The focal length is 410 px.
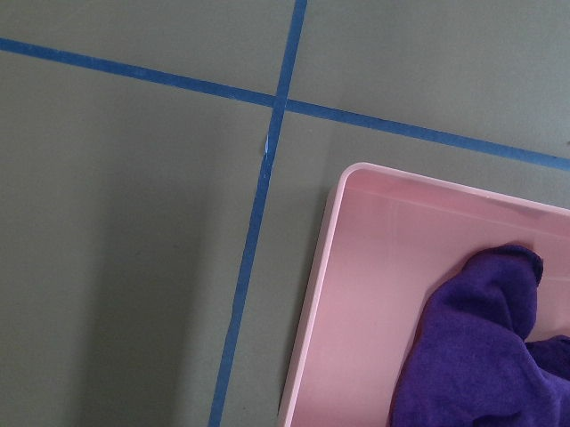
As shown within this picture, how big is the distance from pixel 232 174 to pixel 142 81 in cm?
10.8

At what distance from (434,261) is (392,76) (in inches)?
6.41

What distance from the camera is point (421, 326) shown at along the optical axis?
1.139 feet

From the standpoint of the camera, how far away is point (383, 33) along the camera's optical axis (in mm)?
352

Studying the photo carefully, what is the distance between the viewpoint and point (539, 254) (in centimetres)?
36.0

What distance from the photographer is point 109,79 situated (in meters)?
0.34

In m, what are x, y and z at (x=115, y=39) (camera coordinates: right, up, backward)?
(-0.143, 0.144, -0.343)

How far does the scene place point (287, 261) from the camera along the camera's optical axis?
355 millimetres

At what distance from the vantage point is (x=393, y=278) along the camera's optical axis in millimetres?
356

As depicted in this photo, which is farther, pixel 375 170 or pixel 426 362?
pixel 426 362

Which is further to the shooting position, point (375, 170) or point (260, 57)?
point (260, 57)

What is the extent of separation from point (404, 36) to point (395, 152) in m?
0.10

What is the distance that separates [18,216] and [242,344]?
216 mm

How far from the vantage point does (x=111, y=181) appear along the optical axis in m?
0.35

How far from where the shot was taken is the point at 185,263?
351 mm

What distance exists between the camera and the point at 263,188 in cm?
35.2

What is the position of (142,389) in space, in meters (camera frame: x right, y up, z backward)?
(-0.124, -0.152, -0.353)

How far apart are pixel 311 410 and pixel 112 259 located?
214 millimetres

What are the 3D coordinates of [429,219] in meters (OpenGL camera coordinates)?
(0.124, -0.006, -0.355)

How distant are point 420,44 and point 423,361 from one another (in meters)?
0.27
